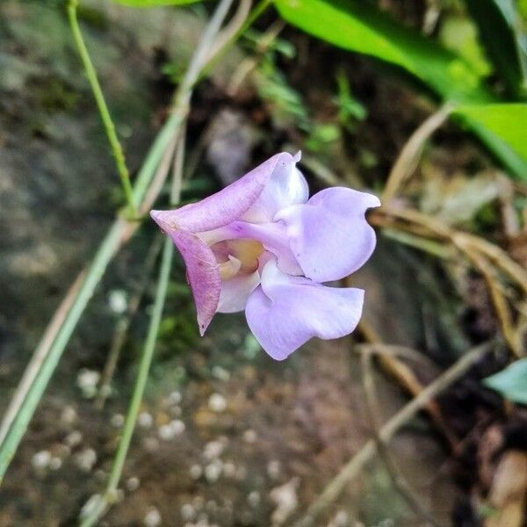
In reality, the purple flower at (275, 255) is 26mm wide.
